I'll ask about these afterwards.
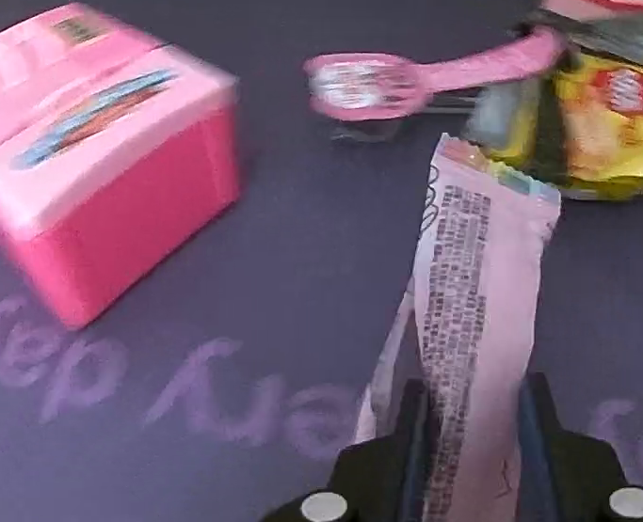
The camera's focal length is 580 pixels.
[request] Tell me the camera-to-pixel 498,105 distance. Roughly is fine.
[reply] Approx. 0.20 m
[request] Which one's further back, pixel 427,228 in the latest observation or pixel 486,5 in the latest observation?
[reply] Pixel 486,5 in the latest observation
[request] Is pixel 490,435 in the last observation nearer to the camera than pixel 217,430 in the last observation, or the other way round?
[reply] Pixel 490,435 in the last observation
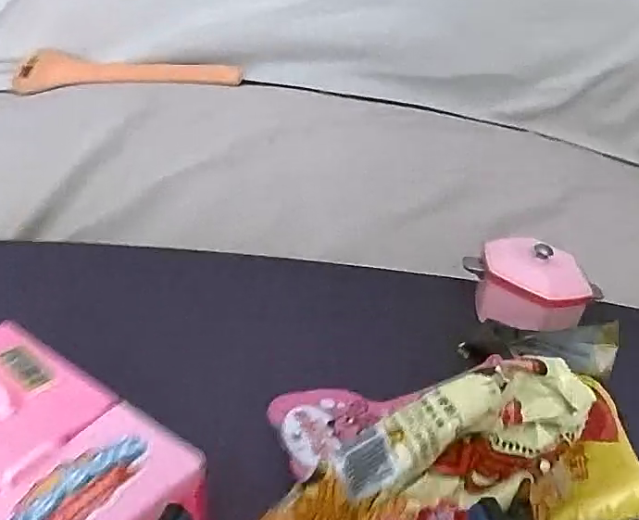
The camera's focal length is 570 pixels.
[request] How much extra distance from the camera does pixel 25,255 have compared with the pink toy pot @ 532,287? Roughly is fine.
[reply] Approx. 0.05 m
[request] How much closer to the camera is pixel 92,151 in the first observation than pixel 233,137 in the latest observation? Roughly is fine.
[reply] 0.47 m
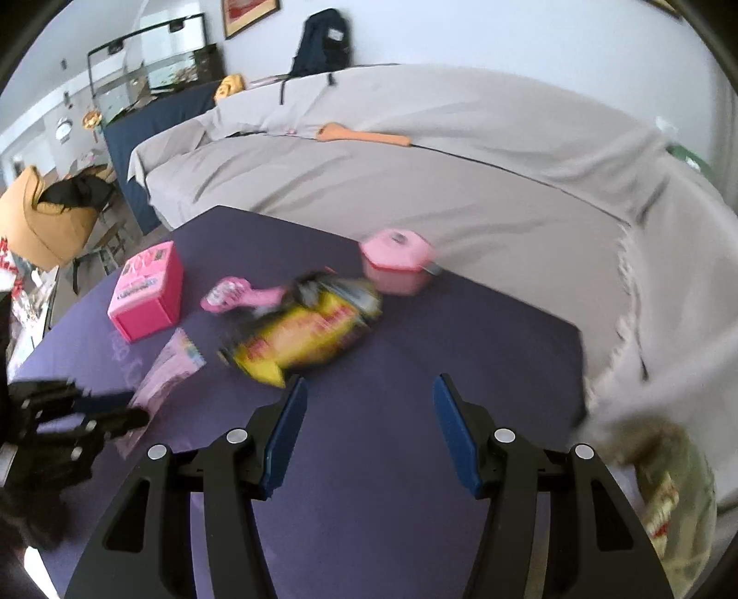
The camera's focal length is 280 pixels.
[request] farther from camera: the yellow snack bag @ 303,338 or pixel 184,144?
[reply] Pixel 184,144
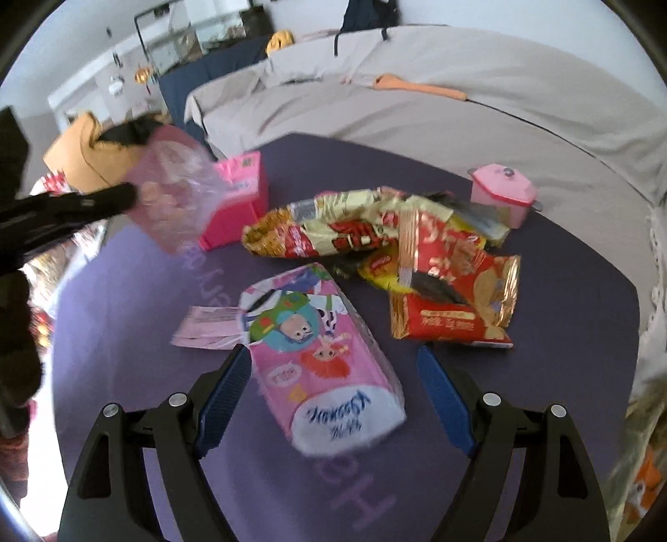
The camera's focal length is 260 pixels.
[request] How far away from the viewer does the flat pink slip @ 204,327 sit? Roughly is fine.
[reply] Approx. 0.16 m
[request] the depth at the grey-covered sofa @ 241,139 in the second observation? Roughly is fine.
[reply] Approx. 0.61 m
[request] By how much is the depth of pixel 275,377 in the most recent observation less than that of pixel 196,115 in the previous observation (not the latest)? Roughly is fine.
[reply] 1.28 m
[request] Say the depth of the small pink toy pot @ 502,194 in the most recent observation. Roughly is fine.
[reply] Approx. 0.18 m
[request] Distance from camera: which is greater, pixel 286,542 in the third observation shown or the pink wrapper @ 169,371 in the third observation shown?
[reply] The pink wrapper @ 169,371 in the third observation shown
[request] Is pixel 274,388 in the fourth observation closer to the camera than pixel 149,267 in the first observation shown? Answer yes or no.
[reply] Yes
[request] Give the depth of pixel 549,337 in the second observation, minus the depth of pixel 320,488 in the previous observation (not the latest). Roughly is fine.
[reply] 0.10 m
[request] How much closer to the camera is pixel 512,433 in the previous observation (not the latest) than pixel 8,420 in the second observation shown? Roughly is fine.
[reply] 0.07 m
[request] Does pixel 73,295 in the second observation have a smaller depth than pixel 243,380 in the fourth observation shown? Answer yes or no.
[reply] No
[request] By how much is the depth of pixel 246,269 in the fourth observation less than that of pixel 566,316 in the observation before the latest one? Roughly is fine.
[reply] 0.08 m
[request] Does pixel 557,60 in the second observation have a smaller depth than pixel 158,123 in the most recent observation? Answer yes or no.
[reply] Yes
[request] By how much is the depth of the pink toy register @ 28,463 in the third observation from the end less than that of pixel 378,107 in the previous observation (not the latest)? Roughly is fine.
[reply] 0.65 m
